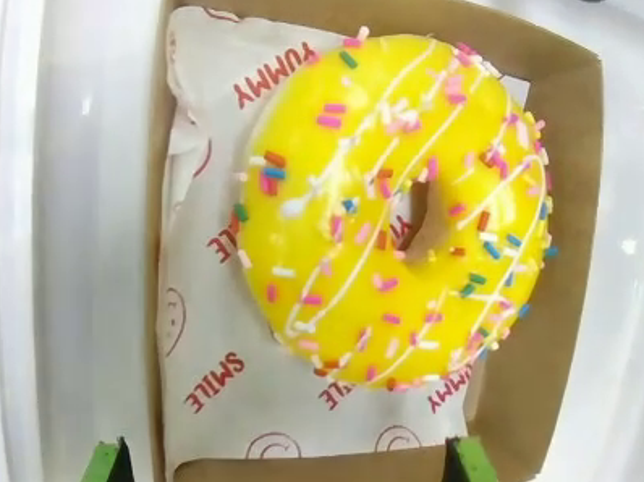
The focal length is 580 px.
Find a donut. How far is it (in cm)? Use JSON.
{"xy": [387, 117], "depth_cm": 12.5}
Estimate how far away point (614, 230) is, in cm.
20.4
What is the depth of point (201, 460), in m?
0.169
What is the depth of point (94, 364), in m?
0.155
